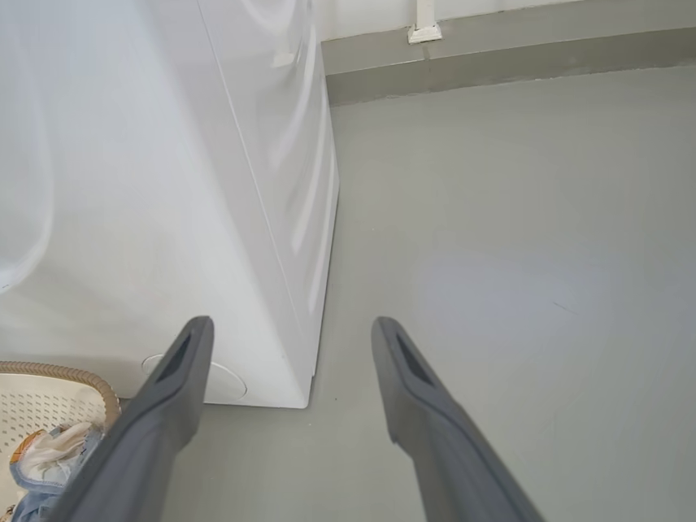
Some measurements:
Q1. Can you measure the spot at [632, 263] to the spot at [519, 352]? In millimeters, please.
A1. Close to 194 mm.

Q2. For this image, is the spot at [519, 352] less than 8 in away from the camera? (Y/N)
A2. N

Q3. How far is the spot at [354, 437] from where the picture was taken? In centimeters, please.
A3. Looks like 40.9 cm.

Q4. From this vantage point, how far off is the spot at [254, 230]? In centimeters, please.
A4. Depth: 26.3 cm.

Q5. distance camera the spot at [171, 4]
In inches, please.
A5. Looks like 6.4 in.

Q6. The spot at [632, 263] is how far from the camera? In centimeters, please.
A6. That's 53.1 cm.

